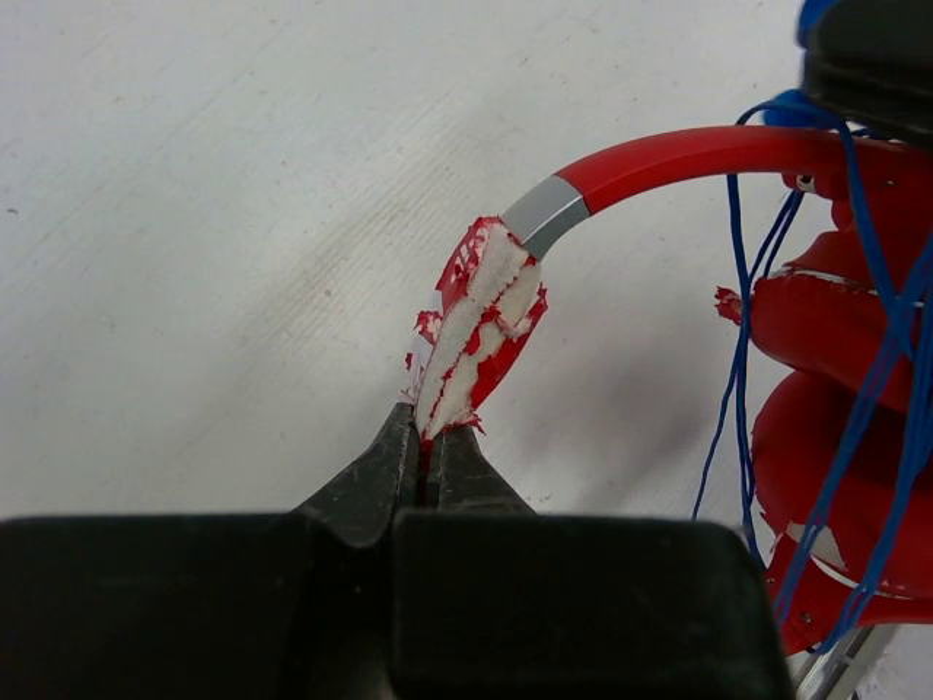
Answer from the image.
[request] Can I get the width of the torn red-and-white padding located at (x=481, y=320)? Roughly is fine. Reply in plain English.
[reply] The torn red-and-white padding located at (x=481, y=320) is approximately 2 centimetres in width.
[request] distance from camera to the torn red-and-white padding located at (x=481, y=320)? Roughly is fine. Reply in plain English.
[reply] In camera coordinates, the torn red-and-white padding located at (x=481, y=320) has a depth of 11 centimetres.
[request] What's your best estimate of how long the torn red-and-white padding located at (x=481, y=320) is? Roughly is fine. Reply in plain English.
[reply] The actual length of the torn red-and-white padding located at (x=481, y=320) is close to 4 centimetres.
